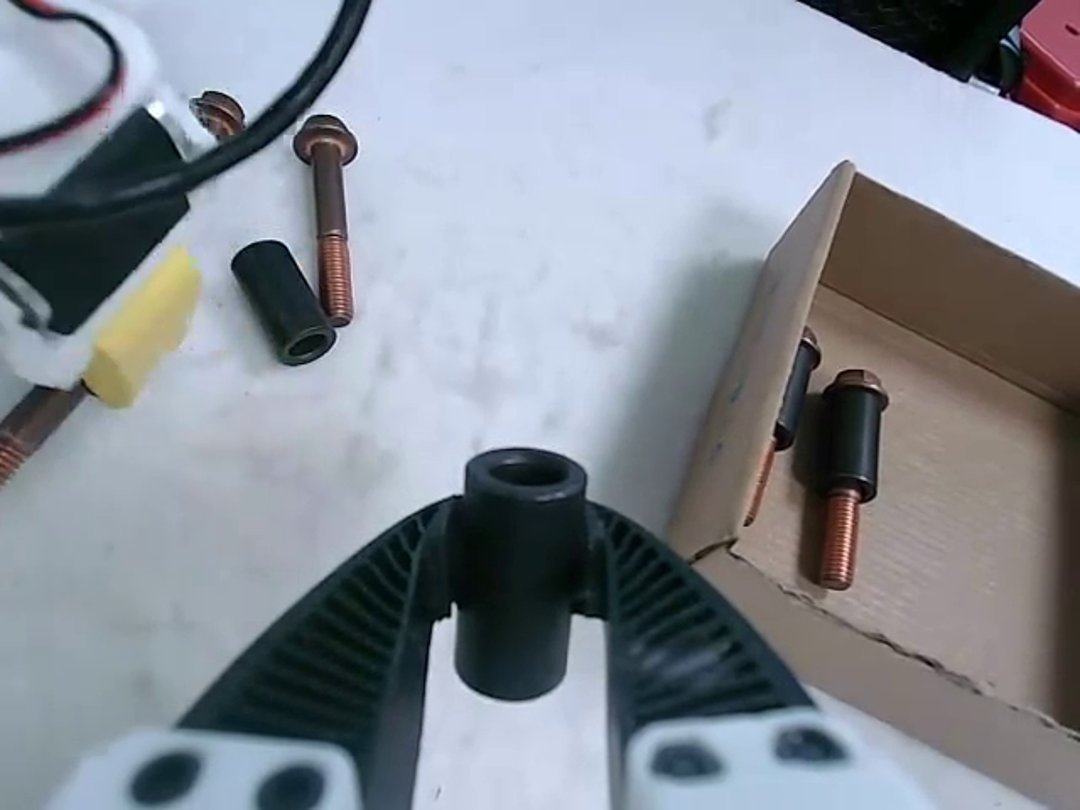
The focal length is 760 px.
the sleeve breadth (cm): 2
the sleeve long side (cm): 4
